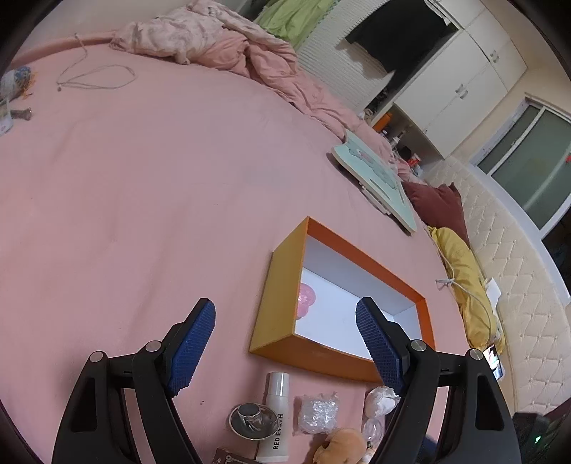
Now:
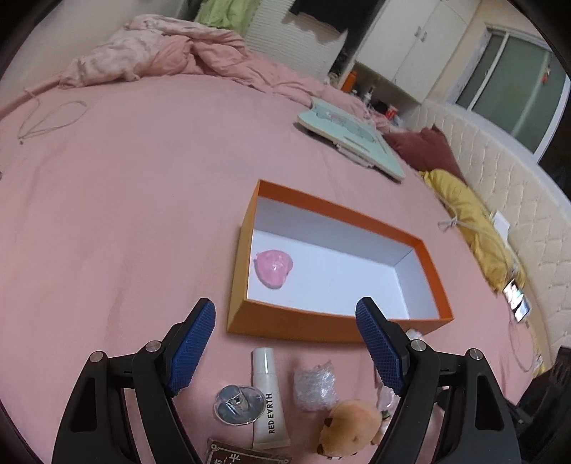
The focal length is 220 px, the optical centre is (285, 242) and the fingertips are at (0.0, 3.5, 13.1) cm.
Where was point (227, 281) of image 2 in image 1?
[255, 304]
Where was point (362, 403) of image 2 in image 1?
[355, 431]
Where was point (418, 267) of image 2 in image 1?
[416, 321]
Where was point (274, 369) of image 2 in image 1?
[288, 394]
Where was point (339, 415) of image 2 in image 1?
[336, 440]
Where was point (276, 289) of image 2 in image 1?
[297, 319]
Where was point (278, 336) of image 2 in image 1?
[295, 364]
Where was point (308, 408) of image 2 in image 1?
[309, 430]
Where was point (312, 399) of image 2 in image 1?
[316, 423]
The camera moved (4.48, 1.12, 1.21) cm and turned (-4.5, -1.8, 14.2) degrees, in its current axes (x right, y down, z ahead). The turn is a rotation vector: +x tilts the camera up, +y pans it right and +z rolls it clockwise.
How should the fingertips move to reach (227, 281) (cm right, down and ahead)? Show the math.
In image 1: (255, 304)
Lens distortion: small
Without the rotation = (255, 304) rotated by (4.5, 1.8, -14.2) degrees = (276, 290)
Shift in x = 276 - 227 = 49 px
Pixels from centre = 276 - 285 = -9 px
Depth = (focal length · move right - pixels from centre · move ahead) / shift = (220 · 4.48 - (-9) · 1.21) / 49 = (985.6 - (-10.89)) / 49 = 996.49 / 49 = 20.3 cm
Right of the camera ≈ -5.6 cm
Down from the camera ≈ 3.8 cm
From the fingertips = (right, down, depth) - fingertips = (-5.6, 3.8, 20.3) - (0.0, 3.5, 13.1) = (-5.6, 0.3, 7.2) cm
Between the fingers? no
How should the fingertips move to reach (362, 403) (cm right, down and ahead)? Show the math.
In image 1: (355, 431)
Lens distortion: too large to triangulate
Estimated depth ≈ 12.7 cm
Right of the camera ≈ 5.8 cm
Down from the camera ≈ 12.2 cm
From the fingertips = (right, down, depth) - fingertips = (5.8, 12.2, 12.7) - (0.0, 3.5, 13.1) = (5.8, 8.7, -0.4) cm
Between the fingers? no
